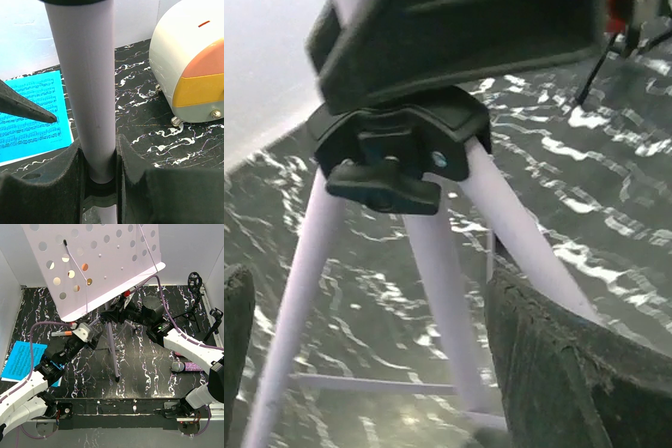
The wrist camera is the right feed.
<question>From the image, estimate how long the hub knob located at [387, 176] really is.</question>
<answer>3.6 centimeters</answer>
<question>please estimate depth for the hub knob located at [387, 176]</question>
<answer>16.0 centimeters</answer>
<question>how wide would u say the hub knob located at [387, 176] is</question>
<answer>1.6 centimeters</answer>
